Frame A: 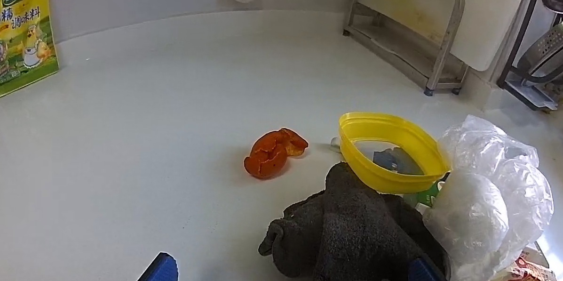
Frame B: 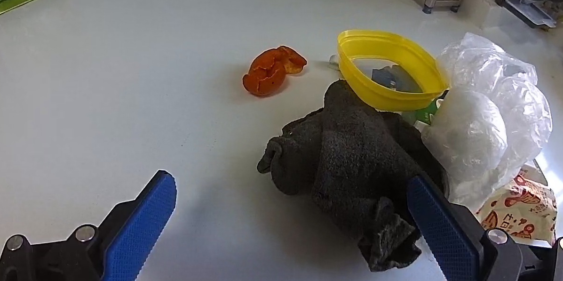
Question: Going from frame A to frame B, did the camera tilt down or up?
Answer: down

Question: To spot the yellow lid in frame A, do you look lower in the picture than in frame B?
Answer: yes

